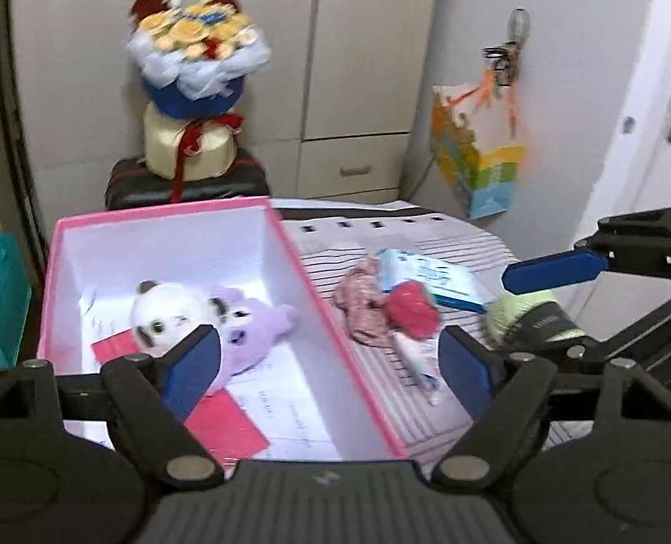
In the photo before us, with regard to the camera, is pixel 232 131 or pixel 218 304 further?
pixel 232 131

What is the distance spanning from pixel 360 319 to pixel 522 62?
754mm

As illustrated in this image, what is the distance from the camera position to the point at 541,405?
0.084 meters

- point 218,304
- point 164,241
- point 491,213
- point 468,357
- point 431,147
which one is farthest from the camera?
point 431,147

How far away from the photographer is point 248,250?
0.470 metres

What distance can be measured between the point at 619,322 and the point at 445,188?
0.620 meters

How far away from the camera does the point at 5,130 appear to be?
0.669 m

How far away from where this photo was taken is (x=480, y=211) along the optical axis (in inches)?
39.63

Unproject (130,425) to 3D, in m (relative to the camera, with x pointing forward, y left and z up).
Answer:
(0.072, 0.035, -0.027)

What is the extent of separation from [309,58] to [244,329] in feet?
2.905

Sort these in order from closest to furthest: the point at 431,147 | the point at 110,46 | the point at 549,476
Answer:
the point at 549,476
the point at 110,46
the point at 431,147

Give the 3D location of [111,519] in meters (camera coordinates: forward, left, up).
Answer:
(0.047, 0.027, -0.032)

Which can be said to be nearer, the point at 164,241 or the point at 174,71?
the point at 164,241

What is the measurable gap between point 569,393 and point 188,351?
0.098 m

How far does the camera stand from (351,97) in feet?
3.890

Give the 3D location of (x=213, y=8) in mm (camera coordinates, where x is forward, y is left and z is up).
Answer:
(741, 226, 483)

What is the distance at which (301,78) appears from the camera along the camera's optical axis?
109.3 cm

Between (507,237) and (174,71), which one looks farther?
(507,237)

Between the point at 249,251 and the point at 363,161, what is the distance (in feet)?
3.082

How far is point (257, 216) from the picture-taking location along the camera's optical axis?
1.468 ft

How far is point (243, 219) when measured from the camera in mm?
444

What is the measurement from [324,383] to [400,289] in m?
0.137

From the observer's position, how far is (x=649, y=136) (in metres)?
0.720
